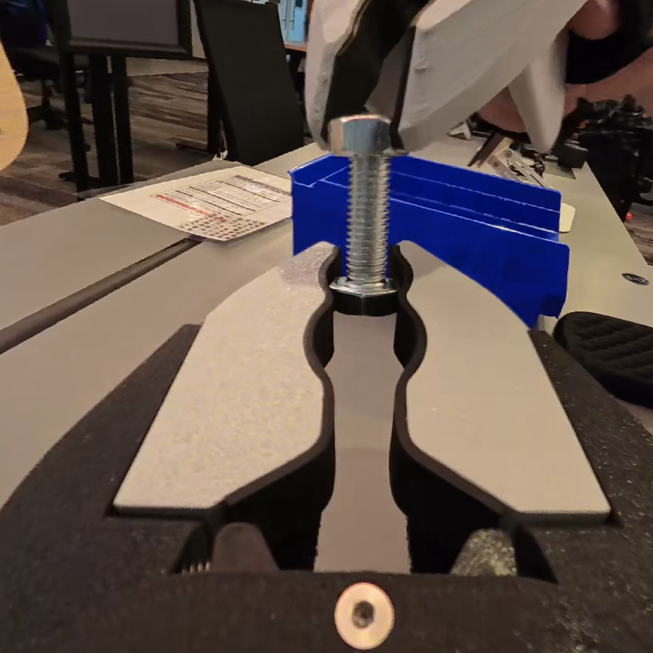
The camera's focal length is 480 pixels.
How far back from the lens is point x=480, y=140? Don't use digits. one thousand five hundred fifty-six millimetres
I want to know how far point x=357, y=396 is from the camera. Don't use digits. three hundred sixty-four millimetres
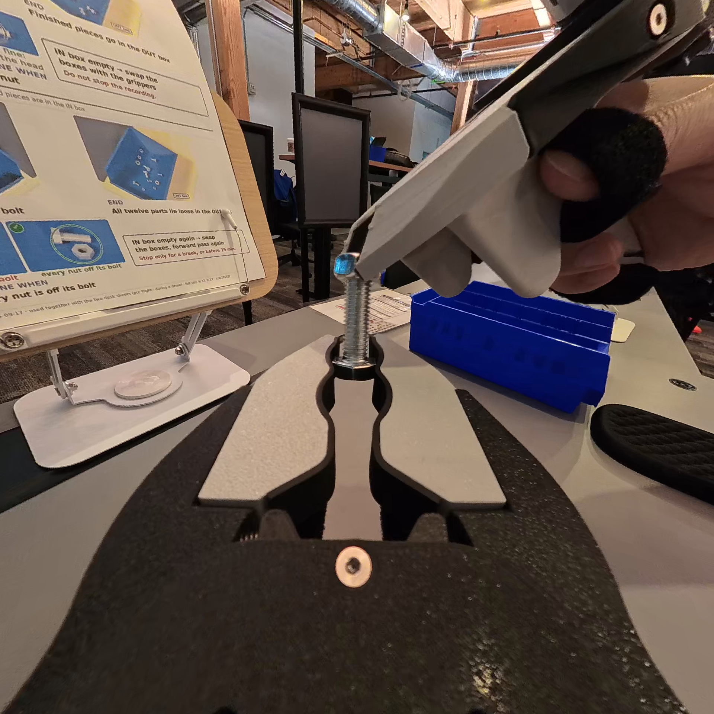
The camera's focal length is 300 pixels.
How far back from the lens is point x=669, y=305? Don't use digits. one thousand six hundred eighty-one millimetres
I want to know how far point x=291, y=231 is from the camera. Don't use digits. three thousand two hundred ninety-eight millimetres
